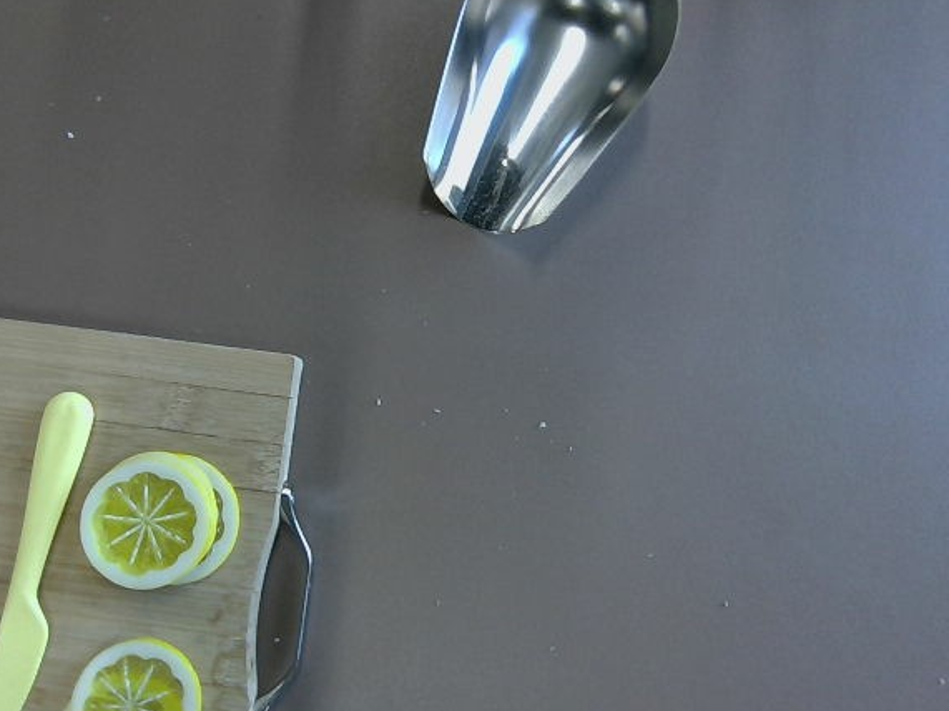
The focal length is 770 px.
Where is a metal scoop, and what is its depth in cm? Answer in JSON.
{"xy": [550, 92], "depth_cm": 36.2}
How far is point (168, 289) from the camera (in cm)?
38.0
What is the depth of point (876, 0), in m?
0.39
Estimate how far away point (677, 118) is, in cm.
38.6
